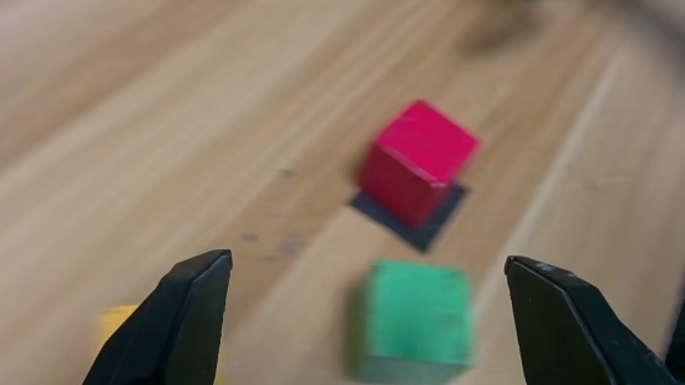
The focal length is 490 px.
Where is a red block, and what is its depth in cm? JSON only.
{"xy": [416, 158], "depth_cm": 22.1}
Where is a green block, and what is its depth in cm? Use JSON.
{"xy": [414, 332], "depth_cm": 18.1}
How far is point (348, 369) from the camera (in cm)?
20.7
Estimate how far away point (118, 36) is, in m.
0.28
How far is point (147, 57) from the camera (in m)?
0.28
